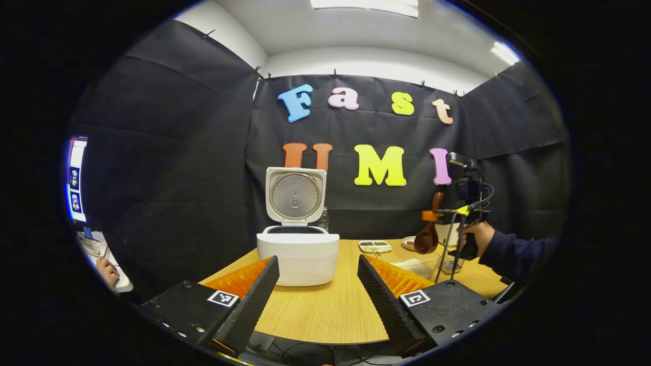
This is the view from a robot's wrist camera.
| estimated 3D distance, the spot at pixel x=246, y=246 to the spot at pixel x=316, y=184 (inches) | 30 |
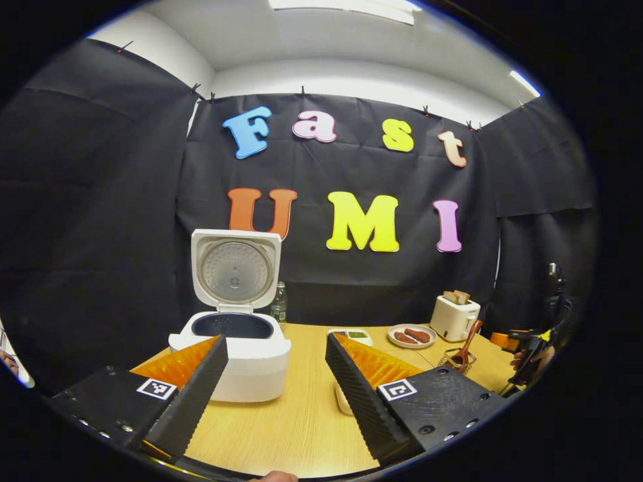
| estimated 3D distance, the spot at pixel x=197, y=111 to the spot at pixel x=184, y=93 (inches) | 7 |
